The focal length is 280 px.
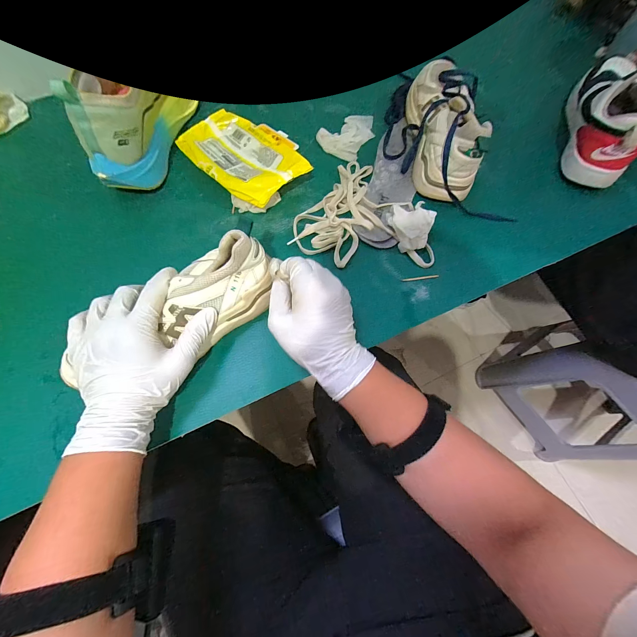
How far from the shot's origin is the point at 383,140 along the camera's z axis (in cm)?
45.0

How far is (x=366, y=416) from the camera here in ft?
0.914

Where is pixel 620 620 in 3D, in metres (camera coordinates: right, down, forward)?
(0.182, 0.182, 0.169)

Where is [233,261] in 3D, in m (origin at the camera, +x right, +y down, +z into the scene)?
(-0.084, -0.057, 0.280)

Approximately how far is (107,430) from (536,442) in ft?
3.963

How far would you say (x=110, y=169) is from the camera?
340 millimetres

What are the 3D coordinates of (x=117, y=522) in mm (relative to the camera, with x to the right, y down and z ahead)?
(-157, 159, 219)

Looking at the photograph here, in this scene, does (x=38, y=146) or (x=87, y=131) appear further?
(x=38, y=146)

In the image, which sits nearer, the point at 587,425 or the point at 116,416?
the point at 116,416

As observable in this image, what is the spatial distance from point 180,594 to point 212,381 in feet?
0.915

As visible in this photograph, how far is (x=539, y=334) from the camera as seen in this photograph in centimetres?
111.5

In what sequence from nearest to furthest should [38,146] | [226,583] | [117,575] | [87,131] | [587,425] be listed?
[117,575] < [87,131] < [226,583] < [38,146] < [587,425]

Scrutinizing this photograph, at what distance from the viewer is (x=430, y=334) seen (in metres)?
1.107

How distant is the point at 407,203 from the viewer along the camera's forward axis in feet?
1.338

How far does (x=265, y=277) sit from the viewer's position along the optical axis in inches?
12.57

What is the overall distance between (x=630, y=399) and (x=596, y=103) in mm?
639

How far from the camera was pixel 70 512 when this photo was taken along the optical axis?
0.205m

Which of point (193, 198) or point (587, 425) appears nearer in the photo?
point (193, 198)

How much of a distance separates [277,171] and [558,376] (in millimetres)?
1276

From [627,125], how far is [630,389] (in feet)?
1.913

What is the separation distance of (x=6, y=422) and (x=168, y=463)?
186mm

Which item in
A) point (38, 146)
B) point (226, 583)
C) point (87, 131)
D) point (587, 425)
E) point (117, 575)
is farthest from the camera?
point (587, 425)

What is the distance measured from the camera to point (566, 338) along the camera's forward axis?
40.58 inches
